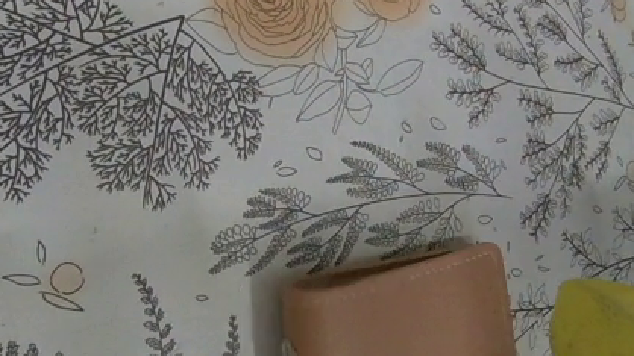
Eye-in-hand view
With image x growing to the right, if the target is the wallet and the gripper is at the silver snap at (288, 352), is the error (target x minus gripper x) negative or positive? positive
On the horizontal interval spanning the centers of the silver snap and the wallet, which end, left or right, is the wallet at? right
